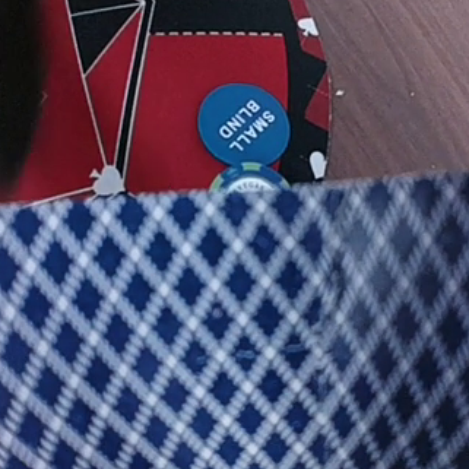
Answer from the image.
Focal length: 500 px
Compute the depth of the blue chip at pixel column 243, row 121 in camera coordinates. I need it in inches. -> Maybe 9.8 in.
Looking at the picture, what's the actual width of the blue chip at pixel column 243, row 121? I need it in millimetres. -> It measures about 48 mm.
